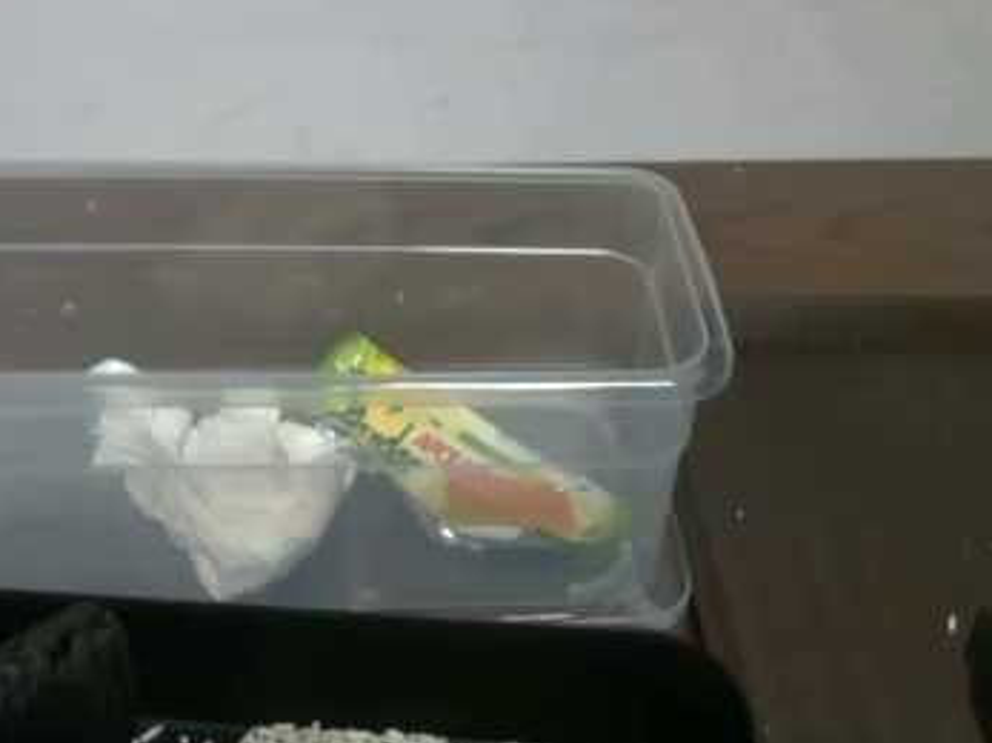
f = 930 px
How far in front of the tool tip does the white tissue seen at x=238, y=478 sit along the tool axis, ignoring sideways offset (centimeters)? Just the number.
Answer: 14.2
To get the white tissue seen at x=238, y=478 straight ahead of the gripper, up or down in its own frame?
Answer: down
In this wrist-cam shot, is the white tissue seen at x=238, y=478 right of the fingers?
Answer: No
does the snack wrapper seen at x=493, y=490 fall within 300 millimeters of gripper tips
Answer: Yes
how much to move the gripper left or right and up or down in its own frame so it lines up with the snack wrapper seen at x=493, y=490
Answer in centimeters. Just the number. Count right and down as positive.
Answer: -1.5, 8.8
